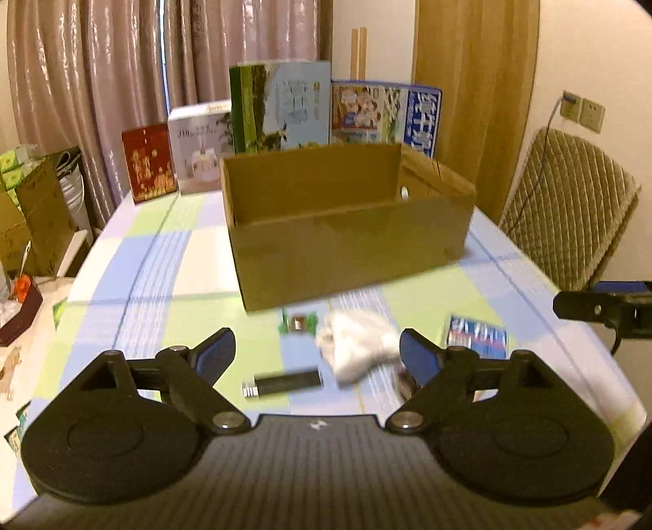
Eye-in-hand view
Input: Work out which of the table @ 163,261 and the point at 301,326 is closer to the camera.
Output: point at 301,326
Input: Which lies at a shorter distance from the camera: the point at 192,341 or the point at 181,26?
Output: point at 192,341
Input: Please report the distance between the lens and the point at 274,24. (in mm) No need to be exact.
Output: 1151
Input: How far away does the point at 487,180 sit from the point where this was shot? (in mm) No need to be exact.
Output: 946
Input: The point at 347,370 vs the point at 192,191: is the first one farther from the camera? (Y/N)
Output: N
Input: So how far is the point at 192,341 from the table @ 163,261? (in mm) No need to be exact.
Output: 179
